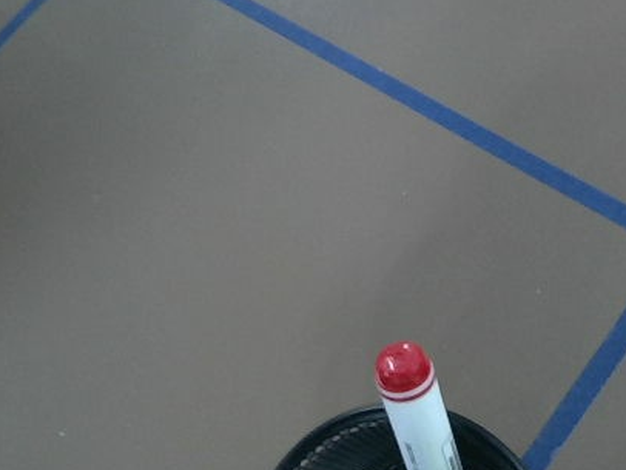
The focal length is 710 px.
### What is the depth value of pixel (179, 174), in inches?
15.1 inches

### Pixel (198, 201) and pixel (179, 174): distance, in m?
0.021 meters

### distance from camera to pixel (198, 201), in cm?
37.5 centimeters

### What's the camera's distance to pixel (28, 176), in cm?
41.4 centimeters

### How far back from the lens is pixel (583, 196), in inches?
12.4 inches

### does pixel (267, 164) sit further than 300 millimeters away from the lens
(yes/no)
yes

